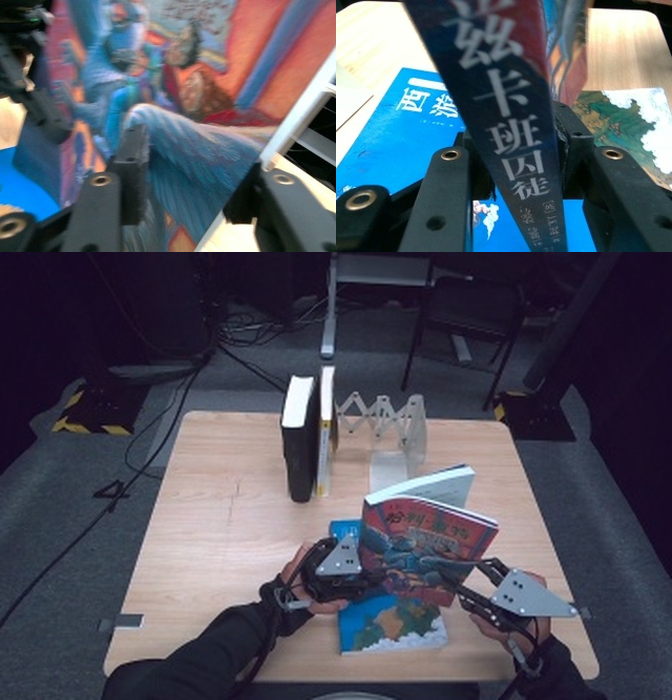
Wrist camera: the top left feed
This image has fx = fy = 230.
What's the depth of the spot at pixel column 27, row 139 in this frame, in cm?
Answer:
18.4 centimetres
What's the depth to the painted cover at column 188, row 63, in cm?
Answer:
11.1 centimetres
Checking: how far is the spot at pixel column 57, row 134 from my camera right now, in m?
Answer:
0.157 metres
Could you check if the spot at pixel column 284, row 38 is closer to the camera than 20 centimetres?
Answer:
Yes
